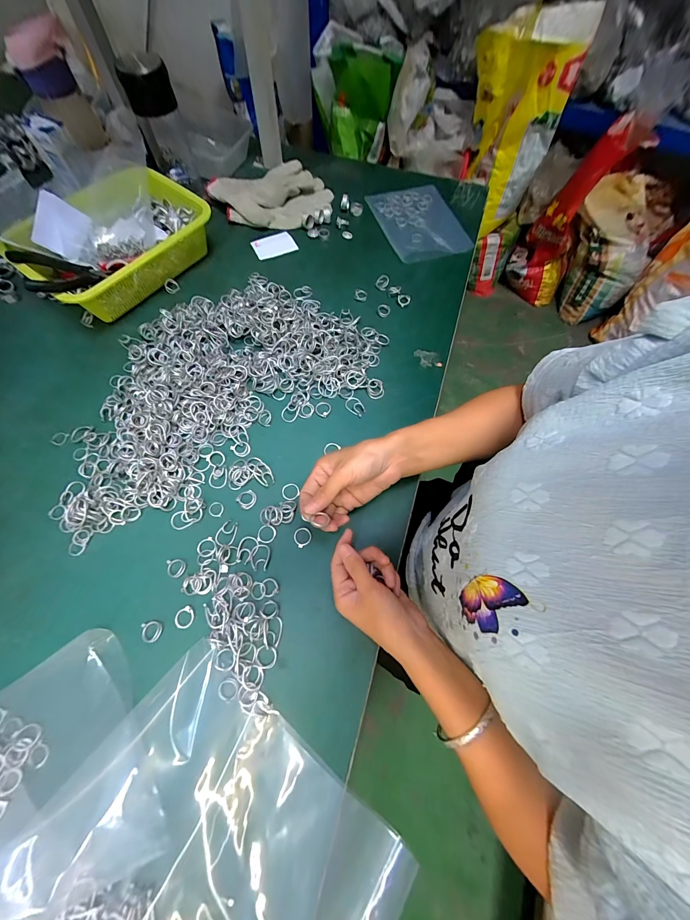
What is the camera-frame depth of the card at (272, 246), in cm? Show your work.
Edges: (254, 252), (294, 240)
Physical size across the view ≈ 7.7 cm
Apparent size = √((294 − 254)² + (252 − 240)²) = 42 px
Focal length ≈ 310 px
Depth = focal length × physical size ÷ apparent size = 310 × 7.7 ÷ 42 = 56.8 cm
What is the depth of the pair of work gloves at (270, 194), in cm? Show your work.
Edges: (228, 218), (332, 192)
Physical size across the view ≈ 20.8 cm
Apparent size = √((332 − 228)² + (218 − 192)²) = 107 px
Depth = focal length × physical size ÷ apparent size = 310 × 20.8 ÷ 107 = 60.3 cm
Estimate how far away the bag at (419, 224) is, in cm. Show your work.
Edges: (365, 198), (473, 246)
Physical size across the view ≈ 22.7 cm
Apparent size = √((473 − 365)² + (246 − 198)²) = 118 px
Depth = focal length × physical size ÷ apparent size = 310 × 22.7 ÷ 118 = 59.6 cm
